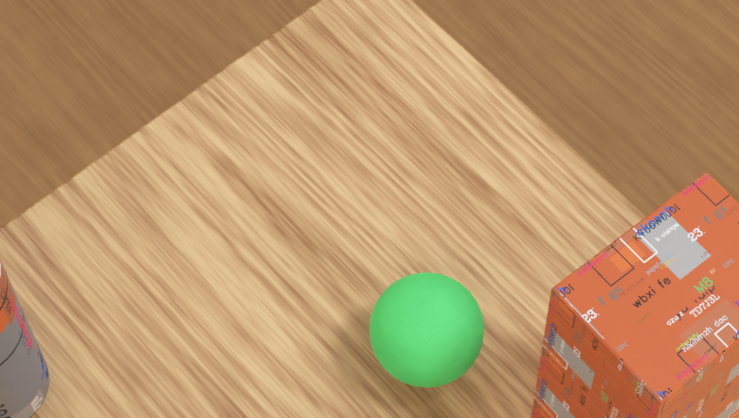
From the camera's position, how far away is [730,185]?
1690 millimetres

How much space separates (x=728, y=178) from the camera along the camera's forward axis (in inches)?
66.69

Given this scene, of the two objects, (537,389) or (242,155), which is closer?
(537,389)

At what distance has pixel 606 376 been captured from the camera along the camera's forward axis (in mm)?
747

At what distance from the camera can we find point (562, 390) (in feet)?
2.634

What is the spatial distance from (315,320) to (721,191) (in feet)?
0.814

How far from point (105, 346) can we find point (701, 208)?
32.6 cm

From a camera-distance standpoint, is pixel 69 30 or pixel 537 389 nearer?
pixel 537 389

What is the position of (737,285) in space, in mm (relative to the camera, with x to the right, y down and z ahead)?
(151, 31, 738)

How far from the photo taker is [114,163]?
96.8 cm

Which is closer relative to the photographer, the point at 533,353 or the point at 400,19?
the point at 533,353

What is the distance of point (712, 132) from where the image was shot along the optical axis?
5.638 ft

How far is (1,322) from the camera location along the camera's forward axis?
2.657 ft

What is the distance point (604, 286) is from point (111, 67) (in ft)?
3.610

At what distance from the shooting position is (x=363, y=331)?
0.917 meters

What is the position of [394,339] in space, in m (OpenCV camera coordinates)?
(0.012, 0.063, 0.863)

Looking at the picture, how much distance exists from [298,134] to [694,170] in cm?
80.4
